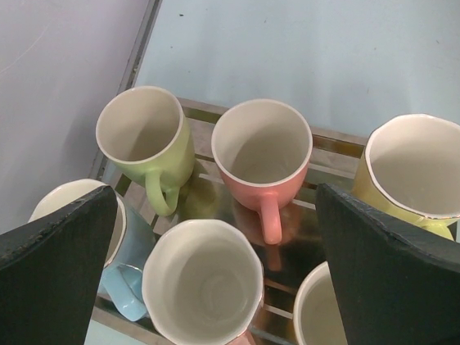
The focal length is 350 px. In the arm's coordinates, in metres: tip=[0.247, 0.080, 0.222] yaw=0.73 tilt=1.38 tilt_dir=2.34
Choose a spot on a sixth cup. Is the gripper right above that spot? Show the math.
Sixth cup: at (314, 315)
Spot straight below the gripper: (241, 251)
Offset right in the picture: about 0.052 m
Offset up in the picture: about -0.035 m
Picture right, in the arm's axes = (cos(yaw), sin(yaw)) = (cos(0.73), sin(0.73)) = (0.745, 0.667)
Picture up, in the arm's axes = (-sin(yaw), cos(yaw)) = (-0.667, 0.745)
Move = offset right * picture right + offset up * picture up = 0.052 * (0.745, 0.667) + (-0.035) * (-0.667, 0.745) = (0.062, 0.009) m
New position = tip + move = (0.247, 0.080) + (0.062, 0.009) = (0.309, 0.089) m
Length of the move = sqrt(0.062^2 + 0.009^2) = 0.063 m
Lined up (within 0.02 m)? 0.063 >= 0.02, so no
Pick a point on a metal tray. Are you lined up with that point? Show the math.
Metal tray: at (338, 149)
Spot straight below the gripper: (241, 251)
Offset right in the picture: about 0.098 m
Offset up in the picture: about 0.129 m
Picture right, in the arm's axes = (cos(yaw), sin(yaw)) = (cos(0.73), sin(0.73)) = (0.745, 0.667)
Picture up, in the arm's axes = (-sin(yaw), cos(yaw)) = (-0.667, 0.745)
Move = offset right * picture right + offset up * picture up = 0.098 * (0.745, 0.667) + 0.129 * (-0.667, 0.745) = (-0.013, 0.161) m
New position = tip + move = (0.247, 0.080) + (-0.013, 0.161) = (0.234, 0.241) m
Length of the move = sqrt((-0.013)^2 + 0.161^2) = 0.162 m
Lined up (within 0.02 m)? 0.162 >= 0.02, so no
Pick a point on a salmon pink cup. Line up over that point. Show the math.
Salmon pink cup: at (263, 144)
Spot straight below the gripper: (241, 251)
Offset right in the picture: about 0.018 m
Offset up in the picture: about 0.119 m
Picture right, in the arm's axes = (cos(yaw), sin(yaw)) = (cos(0.73), sin(0.73)) = (0.745, 0.667)
Picture up, in the arm's axes = (-sin(yaw), cos(yaw)) = (-0.667, 0.745)
Move = offset right * picture right + offset up * picture up = 0.018 * (0.745, 0.667) + 0.119 * (-0.667, 0.745) = (-0.066, 0.101) m
New position = tip + move = (0.247, 0.080) + (-0.066, 0.101) = (0.181, 0.181) m
Length of the move = sqrt((-0.066)^2 + 0.101^2) = 0.121 m
Already lined up (within 0.02 m)? 0.121 >= 0.02, so no
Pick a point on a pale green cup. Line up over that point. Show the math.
Pale green cup: at (142, 127)
Spot straight below the gripper: (241, 251)
Offset right in the picture: about -0.106 m
Offset up in the picture: about 0.143 m
Picture right, in the arm's axes = (cos(yaw), sin(yaw)) = (cos(0.73), sin(0.73)) = (0.745, 0.667)
Picture up, in the arm's axes = (-sin(yaw), cos(yaw)) = (-0.667, 0.745)
Move = offset right * picture right + offset up * picture up = -0.106 * (0.745, 0.667) + 0.143 * (-0.667, 0.745) = (-0.174, 0.036) m
New position = tip + move = (0.247, 0.080) + (-0.174, 0.036) = (0.073, 0.116) m
Length of the move = sqrt((-0.174)^2 + 0.036^2) = 0.178 m
Already lined up (within 0.02 m)? 0.178 >= 0.02, so no
